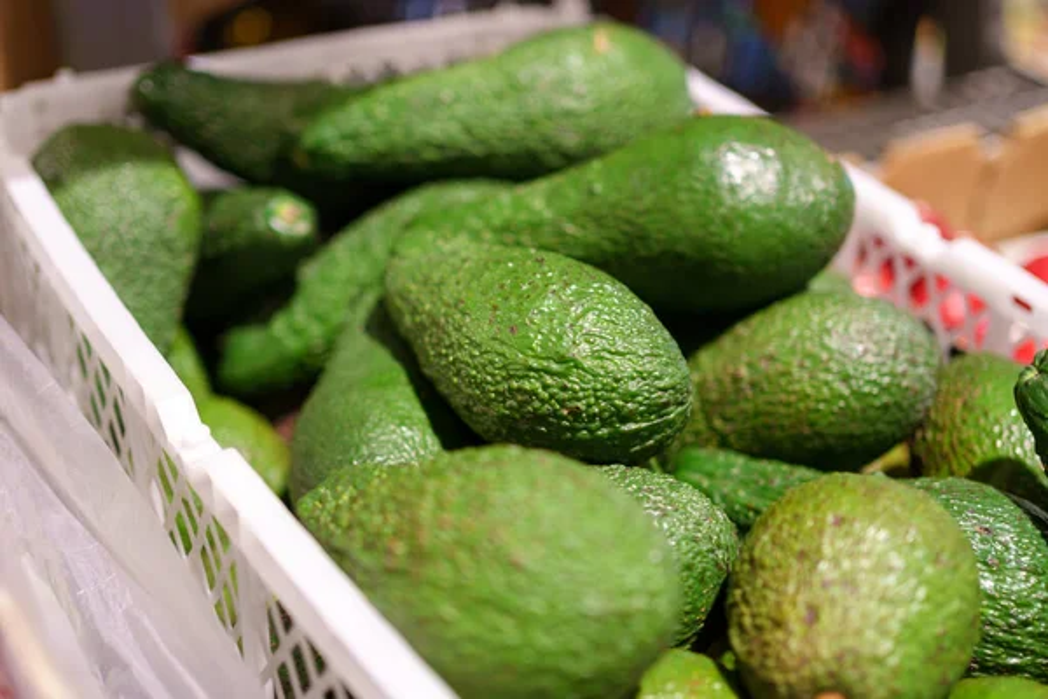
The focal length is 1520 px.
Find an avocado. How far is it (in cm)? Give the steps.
Pixel: (680, 214)
Edge pixels: (414, 224), (851, 210)
Apparent span = √((851 - 414)² + (224 - 210)²) = 437 px
Actual span ≈ 14.5 cm
Distance from the camera = focal length × actual span / apparent span = 1520 × 14.5 / 437 = 50.4 cm
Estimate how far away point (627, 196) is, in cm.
50.9
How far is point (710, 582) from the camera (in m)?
0.442
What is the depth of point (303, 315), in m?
0.567
